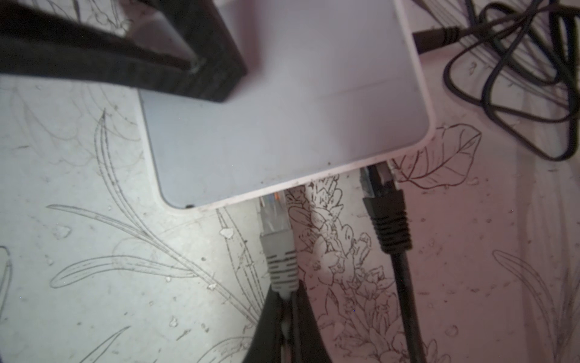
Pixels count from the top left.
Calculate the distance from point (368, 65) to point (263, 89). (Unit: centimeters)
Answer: That's roughly 4.1 centimeters.
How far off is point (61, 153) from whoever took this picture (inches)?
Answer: Estimated at 3.7 inches.
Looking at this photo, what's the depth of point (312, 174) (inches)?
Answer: I'd say 3.0 inches.
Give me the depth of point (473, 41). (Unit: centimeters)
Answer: 10.1 centimeters, roughly.
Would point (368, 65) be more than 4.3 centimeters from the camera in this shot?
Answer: Yep
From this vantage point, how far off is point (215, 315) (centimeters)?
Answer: Estimated at 9.7 centimeters.
